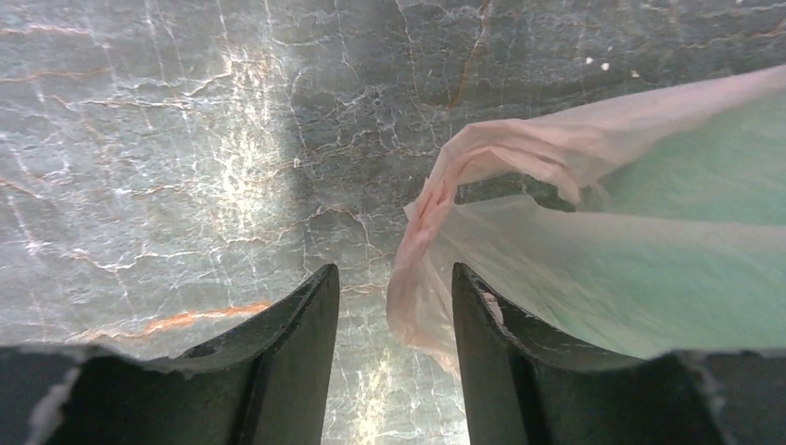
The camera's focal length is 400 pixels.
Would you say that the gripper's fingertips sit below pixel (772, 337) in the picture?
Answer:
No.
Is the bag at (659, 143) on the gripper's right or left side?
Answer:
Right for the bag at (659, 143).
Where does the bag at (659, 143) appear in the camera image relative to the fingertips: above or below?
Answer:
The bag at (659, 143) appears above the fingertips in the camera image.
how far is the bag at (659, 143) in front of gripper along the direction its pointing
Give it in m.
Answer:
The bag at (659, 143) is 0.050 meters ahead.
